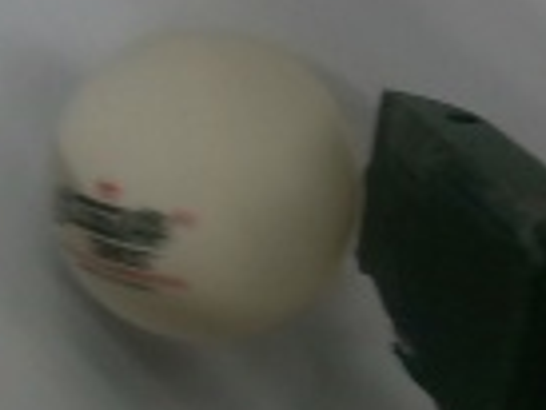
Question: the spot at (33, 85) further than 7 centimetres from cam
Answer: Yes.

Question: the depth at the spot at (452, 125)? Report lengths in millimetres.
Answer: 94 millimetres.

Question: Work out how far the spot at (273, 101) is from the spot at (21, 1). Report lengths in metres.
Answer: 0.064 metres.

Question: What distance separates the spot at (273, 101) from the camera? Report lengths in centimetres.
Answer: 8.7 centimetres.

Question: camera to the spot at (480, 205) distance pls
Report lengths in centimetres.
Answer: 8.1 centimetres.

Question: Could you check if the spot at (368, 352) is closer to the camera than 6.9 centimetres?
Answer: No.

